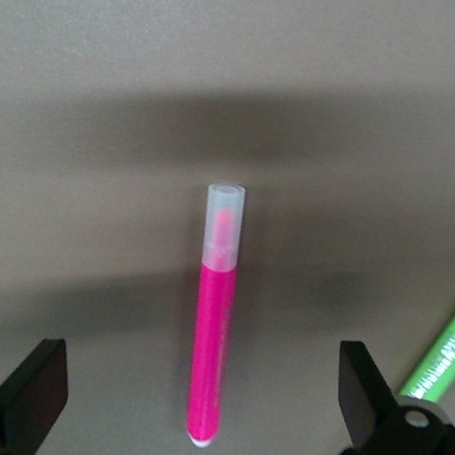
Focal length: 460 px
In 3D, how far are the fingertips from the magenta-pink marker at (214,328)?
Around 4.5 cm, I'd say.

